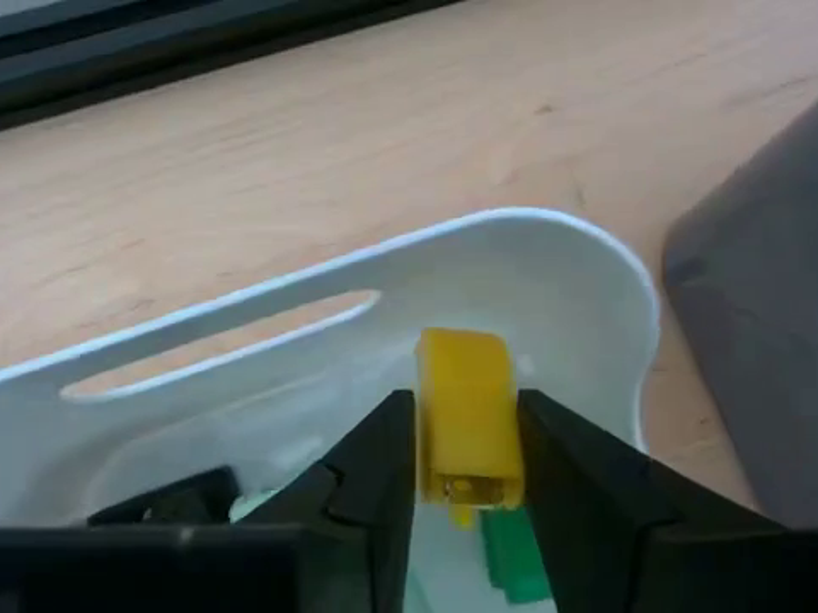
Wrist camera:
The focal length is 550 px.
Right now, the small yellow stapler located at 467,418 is 10 millimeters from the gripper tips.
